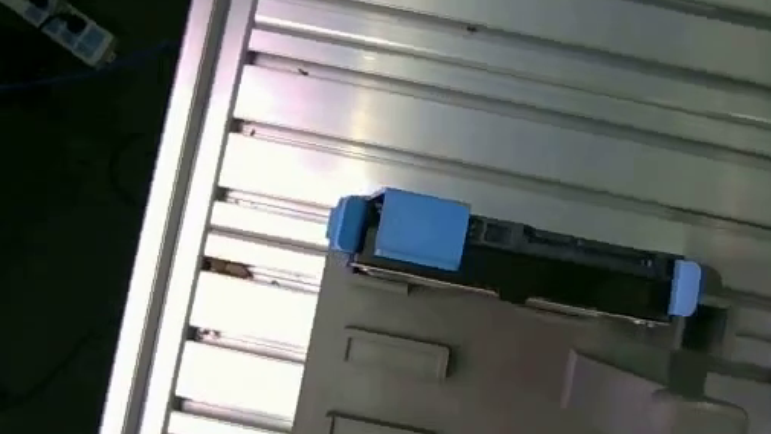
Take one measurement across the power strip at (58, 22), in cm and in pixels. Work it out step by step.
Actual span ≈ 7.2 cm
Edges: (48, 37), (71, 6)
Span in the image = sqrt((71 - 48)^2 + (37 - 6)^2) = 39 px
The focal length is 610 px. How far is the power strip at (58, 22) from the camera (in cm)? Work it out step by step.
Distance from the camera = focal length * actual span / span in the image = 610 * 7.2 / 39 = 112.6 cm
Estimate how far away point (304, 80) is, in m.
0.34
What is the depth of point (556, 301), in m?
0.18
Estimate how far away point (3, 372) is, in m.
1.13
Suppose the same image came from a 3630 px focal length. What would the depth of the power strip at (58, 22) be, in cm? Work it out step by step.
Distance from the camera = focal length * actual span / span in the image = 3630 * 7.2 / 39 = 670.2 cm
